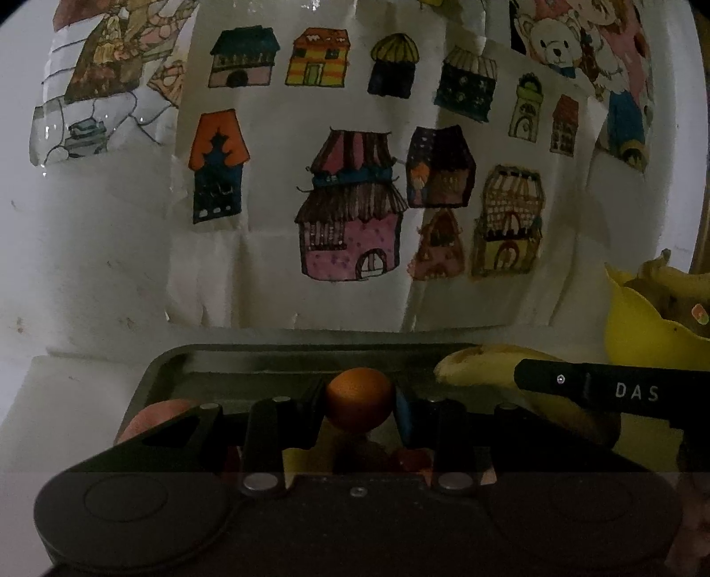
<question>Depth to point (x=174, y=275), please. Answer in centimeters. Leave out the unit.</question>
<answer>21.9</answer>
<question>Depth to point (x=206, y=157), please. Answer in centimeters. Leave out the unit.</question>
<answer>19.9</answer>
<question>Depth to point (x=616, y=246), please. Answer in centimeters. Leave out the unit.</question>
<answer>32.0</answer>
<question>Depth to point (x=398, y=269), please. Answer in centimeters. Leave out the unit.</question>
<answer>25.6</answer>
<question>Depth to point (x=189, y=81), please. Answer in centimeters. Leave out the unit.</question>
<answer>16.9</answer>
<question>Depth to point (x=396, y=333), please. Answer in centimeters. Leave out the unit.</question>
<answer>28.6</answer>
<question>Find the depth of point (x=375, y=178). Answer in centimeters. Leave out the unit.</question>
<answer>22.8</answer>
